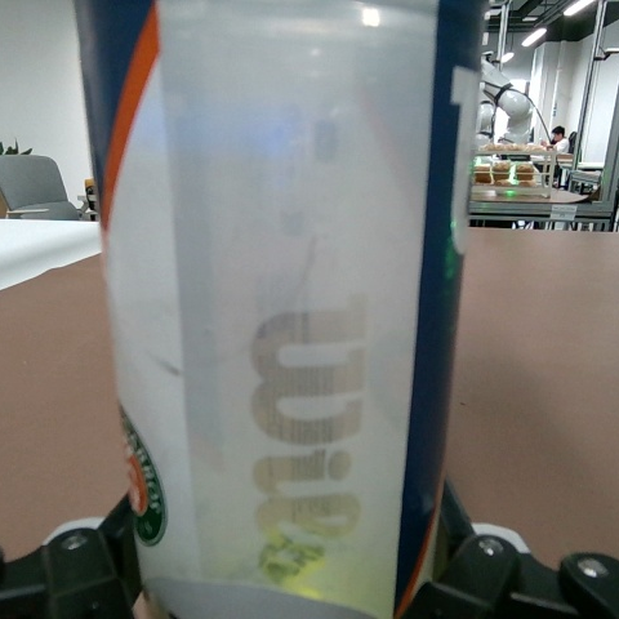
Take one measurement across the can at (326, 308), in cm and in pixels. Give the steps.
Physical size ≈ 6.0 cm
Endpoints: (110, 308), (455, 308)
Size in the image = 455 - 110 = 345 px
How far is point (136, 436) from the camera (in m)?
0.091
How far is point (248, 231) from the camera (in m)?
0.073
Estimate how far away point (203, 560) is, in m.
0.090
